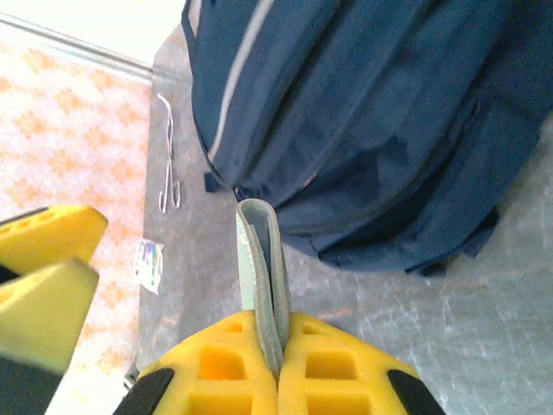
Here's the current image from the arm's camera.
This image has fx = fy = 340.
> ok so the spot at pixel (17, 235) and the spot at pixel (233, 250), which one is further away from the camera in this shot
Looking at the spot at pixel (17, 235) and the spot at pixel (233, 250), the one further back is the spot at pixel (233, 250).
> Roughly how much farther back than the spot at pixel (367, 135) is the spot at pixel (187, 259)? Roughly is fine.
Relative to the camera, the spot at pixel (187, 259) is deeper than the spot at pixel (367, 135) by 34 centimetres.
> does the spot at pixel (397, 209) exceed 40 centimetres in distance from the camera
nope
